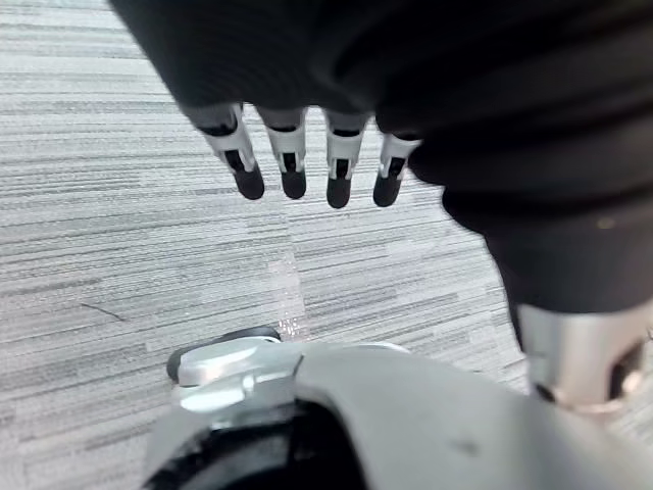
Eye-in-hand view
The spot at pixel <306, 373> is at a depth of 6.0 inches.
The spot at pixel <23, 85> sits 21.2 inches from the camera.
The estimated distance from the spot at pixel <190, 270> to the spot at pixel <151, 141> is 10.2 inches.
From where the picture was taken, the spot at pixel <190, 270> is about 22.4 inches away.
